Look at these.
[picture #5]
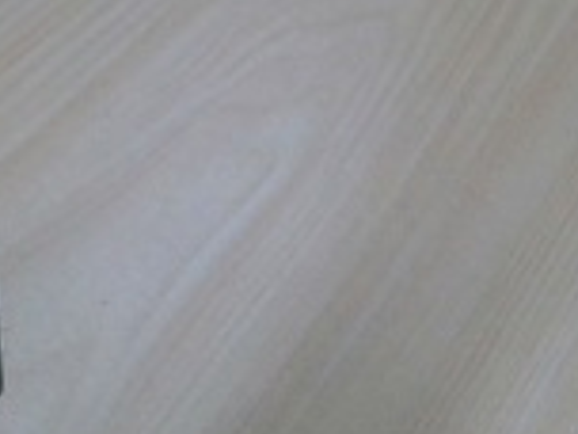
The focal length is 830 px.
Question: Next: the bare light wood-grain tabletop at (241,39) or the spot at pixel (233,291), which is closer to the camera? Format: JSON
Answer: {"estimate": "spot at pixel (233,291)"}

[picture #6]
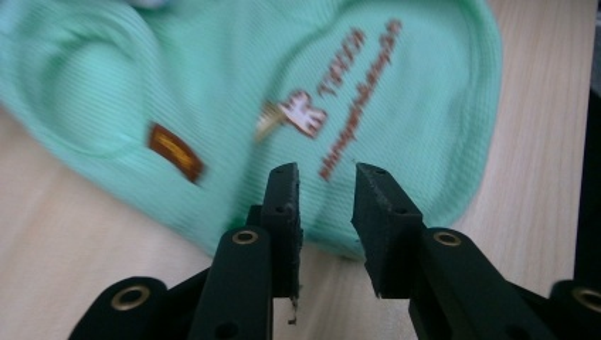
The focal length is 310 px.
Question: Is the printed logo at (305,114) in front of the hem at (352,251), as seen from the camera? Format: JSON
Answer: {"estimate": false}

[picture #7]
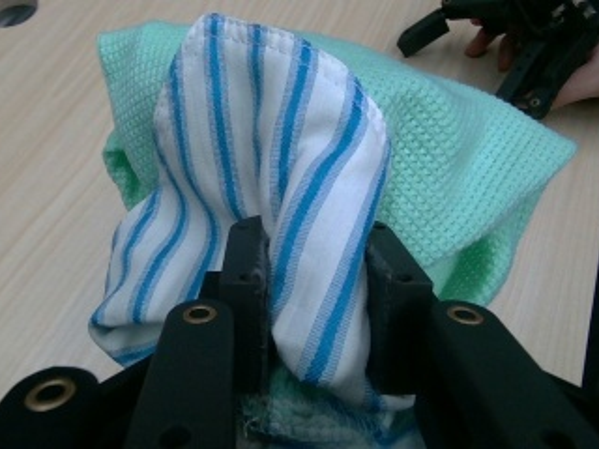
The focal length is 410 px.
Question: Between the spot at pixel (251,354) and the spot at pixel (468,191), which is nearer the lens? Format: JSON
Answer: {"estimate": "spot at pixel (251,354)"}

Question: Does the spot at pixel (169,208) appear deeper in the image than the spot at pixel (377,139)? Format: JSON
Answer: {"estimate": true}

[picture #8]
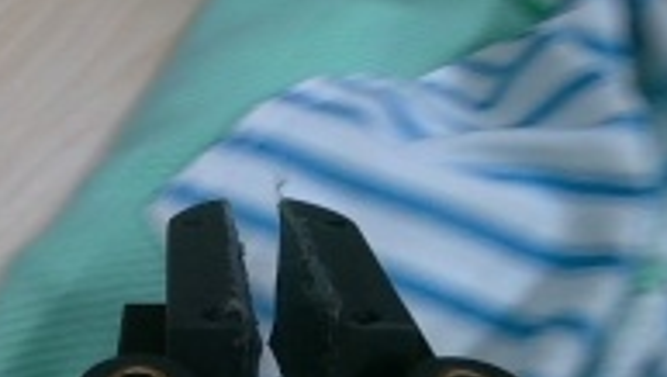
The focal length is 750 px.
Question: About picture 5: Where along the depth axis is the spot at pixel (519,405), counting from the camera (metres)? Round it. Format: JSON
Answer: {"estimate_m": 0.20}

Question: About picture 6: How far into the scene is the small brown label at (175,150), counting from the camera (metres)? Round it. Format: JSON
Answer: {"estimate_m": 0.13}

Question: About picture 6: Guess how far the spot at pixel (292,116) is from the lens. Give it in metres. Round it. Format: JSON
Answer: {"estimate_m": 0.15}

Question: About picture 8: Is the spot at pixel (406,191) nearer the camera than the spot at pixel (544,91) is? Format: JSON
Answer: {"estimate": true}

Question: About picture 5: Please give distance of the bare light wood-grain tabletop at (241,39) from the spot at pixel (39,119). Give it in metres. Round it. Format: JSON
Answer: {"estimate_m": 0.07}

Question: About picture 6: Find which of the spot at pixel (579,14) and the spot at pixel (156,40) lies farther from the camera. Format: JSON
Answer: {"estimate": "spot at pixel (579,14)"}

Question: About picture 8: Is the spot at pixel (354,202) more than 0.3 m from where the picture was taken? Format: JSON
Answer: {"estimate": false}

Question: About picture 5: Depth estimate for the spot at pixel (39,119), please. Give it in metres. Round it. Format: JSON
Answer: {"estimate_m": 0.23}

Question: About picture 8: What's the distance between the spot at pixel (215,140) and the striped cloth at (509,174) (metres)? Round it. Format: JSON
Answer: {"estimate_m": 0.06}

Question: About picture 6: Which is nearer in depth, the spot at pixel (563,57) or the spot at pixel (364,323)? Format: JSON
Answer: {"estimate": "spot at pixel (364,323)"}

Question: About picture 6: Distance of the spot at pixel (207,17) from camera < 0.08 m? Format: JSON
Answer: {"estimate": false}

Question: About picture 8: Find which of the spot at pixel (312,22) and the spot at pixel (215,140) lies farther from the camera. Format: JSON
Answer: {"estimate": "spot at pixel (312,22)"}

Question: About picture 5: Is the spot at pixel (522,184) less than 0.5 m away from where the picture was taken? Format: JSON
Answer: {"estimate": true}

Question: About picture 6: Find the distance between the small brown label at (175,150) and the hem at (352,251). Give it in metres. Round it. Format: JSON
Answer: {"estimate_m": 0.09}

